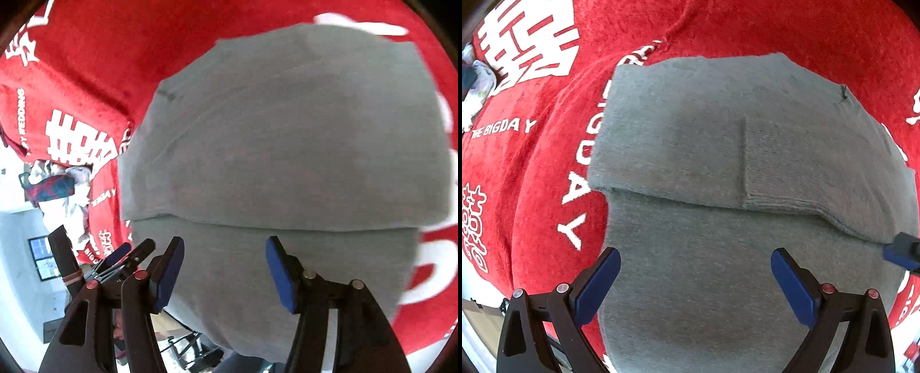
Need to know how much deeper the surface at (686, 61) is than the grey garment at (723, 177). In inches, please.
1.4 inches
What distance is the surface at (738, 101) from the camera at (inches)?
6.7 inches
Compare the depth of the surface at (680, 286) and the surface at (746, 148). Which is farther?
The surface at (746, 148)
From the camera's point of view, is the surface at (708, 66) more than 10 inches away?
No
Work out how far the surface at (811, 249) is from the camera's viewpoint. In inches, please.
5.2 inches
